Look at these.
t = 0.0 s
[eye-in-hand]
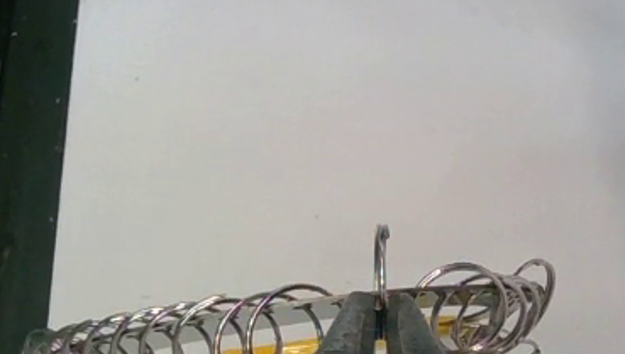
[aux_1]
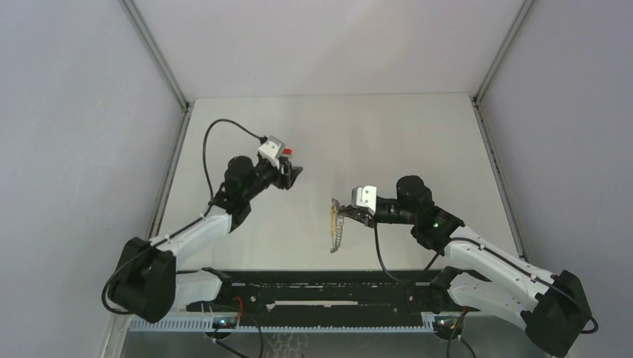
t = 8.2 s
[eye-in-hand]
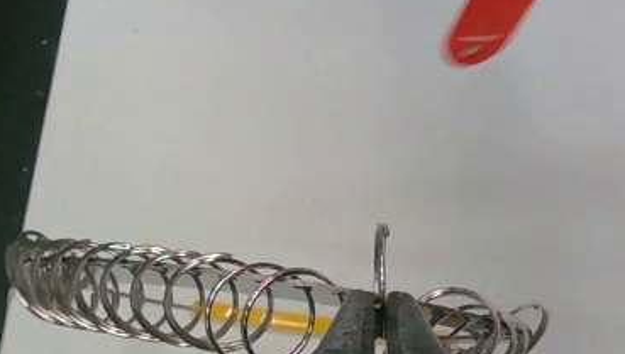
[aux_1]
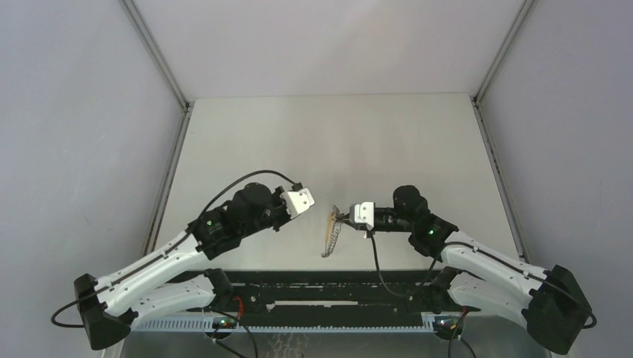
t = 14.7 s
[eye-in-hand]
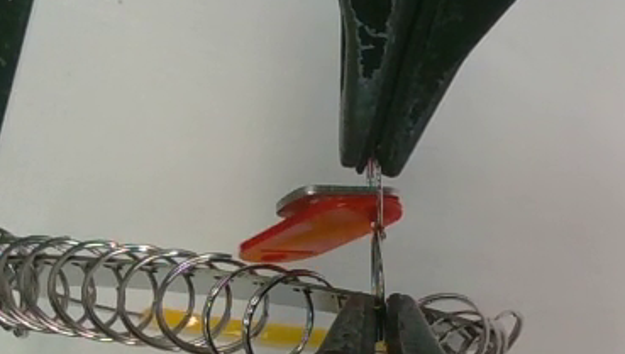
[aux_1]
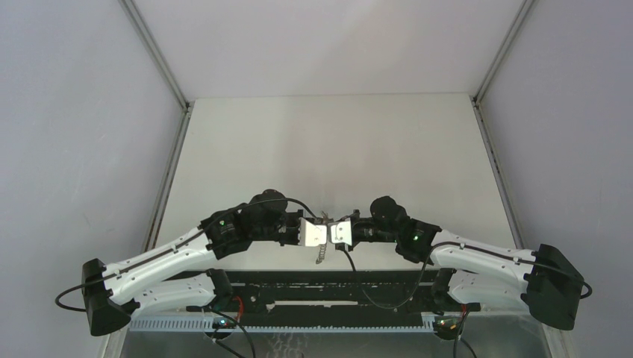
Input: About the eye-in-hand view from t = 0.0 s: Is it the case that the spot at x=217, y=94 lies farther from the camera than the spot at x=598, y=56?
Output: No
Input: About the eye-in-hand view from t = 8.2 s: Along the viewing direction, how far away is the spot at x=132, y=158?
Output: 13 inches
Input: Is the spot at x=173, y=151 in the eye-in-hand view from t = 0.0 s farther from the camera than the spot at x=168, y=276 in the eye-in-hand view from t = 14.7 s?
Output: Yes
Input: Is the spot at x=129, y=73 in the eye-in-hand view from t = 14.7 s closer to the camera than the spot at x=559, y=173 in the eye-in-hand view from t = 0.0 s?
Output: Yes
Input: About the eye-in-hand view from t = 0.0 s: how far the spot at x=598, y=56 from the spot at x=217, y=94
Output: 10 inches
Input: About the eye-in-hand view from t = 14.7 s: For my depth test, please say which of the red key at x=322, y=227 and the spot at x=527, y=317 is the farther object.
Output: The spot at x=527, y=317
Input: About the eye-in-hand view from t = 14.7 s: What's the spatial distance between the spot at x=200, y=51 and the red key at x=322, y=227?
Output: 8 inches
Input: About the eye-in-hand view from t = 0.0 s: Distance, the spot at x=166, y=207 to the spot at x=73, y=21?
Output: 5 inches
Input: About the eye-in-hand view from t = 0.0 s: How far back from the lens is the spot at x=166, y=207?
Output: 14 inches
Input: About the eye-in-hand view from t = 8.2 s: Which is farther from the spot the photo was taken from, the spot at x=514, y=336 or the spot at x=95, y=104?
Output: The spot at x=95, y=104
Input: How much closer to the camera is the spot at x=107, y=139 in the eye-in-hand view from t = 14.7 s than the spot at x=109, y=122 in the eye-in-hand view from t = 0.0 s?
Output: 3 inches
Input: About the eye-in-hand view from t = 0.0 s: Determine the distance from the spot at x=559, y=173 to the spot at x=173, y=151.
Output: 8 inches
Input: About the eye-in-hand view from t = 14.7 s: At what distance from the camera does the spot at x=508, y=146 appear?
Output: 16 inches
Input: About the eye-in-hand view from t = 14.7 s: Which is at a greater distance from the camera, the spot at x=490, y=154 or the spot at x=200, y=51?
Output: The spot at x=490, y=154
